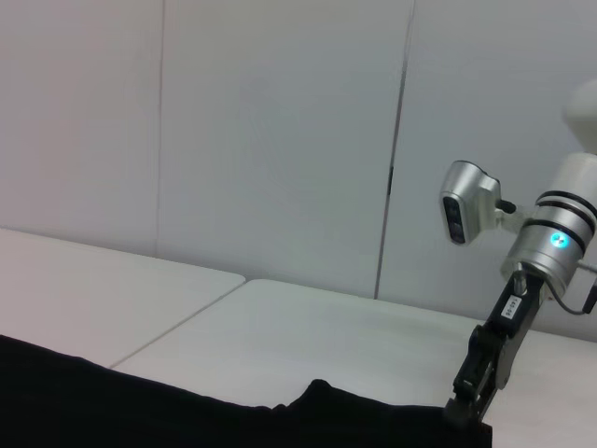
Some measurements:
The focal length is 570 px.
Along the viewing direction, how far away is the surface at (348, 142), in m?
Roughly 0.850 m from the viewpoint.
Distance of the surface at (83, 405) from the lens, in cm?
The depth is 50.0 cm.
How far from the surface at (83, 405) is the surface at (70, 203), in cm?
About 59.5 cm, straight-line.
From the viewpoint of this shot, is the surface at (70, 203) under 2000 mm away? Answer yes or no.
Yes.
